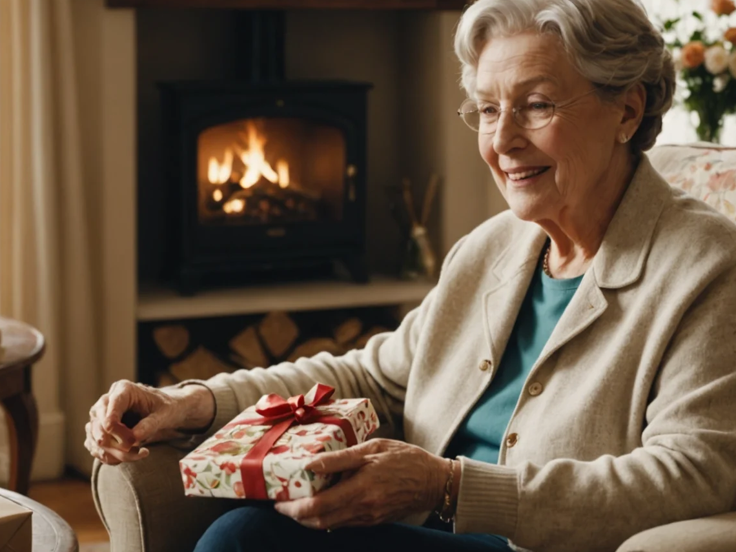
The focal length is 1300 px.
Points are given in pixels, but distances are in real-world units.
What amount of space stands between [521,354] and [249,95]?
1.99m

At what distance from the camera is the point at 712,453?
5.25 feet

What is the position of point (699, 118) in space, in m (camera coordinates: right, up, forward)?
(1.06, 0.50, 4.23)

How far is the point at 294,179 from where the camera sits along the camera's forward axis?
3.93 meters

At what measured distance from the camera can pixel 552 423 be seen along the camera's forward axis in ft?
5.78

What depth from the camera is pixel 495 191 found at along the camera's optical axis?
4092 mm

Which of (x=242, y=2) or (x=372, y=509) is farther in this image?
(x=242, y=2)

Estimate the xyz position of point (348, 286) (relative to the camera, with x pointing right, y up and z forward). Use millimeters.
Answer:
(-61, -32, 3986)

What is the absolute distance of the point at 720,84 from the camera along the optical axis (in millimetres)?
4137

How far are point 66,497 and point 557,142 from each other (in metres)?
2.17

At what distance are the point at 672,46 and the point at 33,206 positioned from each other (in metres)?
1.99

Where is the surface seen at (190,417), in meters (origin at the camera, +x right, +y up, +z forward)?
(-0.26, -0.21, 1.90)

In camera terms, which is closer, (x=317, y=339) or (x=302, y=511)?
(x=302, y=511)

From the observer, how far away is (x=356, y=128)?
390 centimetres

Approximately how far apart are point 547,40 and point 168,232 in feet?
7.21

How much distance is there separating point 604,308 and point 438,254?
94.5 inches

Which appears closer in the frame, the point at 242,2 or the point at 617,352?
the point at 617,352

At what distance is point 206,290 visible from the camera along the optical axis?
3850 mm

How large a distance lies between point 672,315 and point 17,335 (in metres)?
1.49

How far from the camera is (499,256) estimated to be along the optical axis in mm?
2068

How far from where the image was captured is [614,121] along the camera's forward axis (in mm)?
1854
